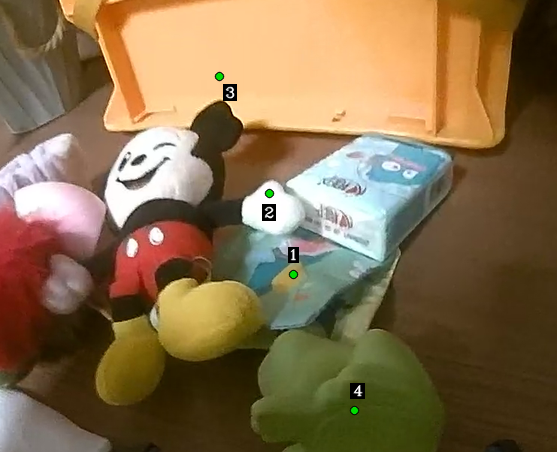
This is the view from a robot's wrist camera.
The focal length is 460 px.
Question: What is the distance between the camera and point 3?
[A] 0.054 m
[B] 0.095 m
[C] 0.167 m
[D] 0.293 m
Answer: [D]

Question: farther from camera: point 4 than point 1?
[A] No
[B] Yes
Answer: [A]

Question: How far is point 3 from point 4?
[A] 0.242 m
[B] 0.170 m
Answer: [A]

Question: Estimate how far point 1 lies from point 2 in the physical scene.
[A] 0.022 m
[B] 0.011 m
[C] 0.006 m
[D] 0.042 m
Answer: [D]

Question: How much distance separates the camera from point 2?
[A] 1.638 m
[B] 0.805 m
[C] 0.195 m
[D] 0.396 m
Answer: [C]

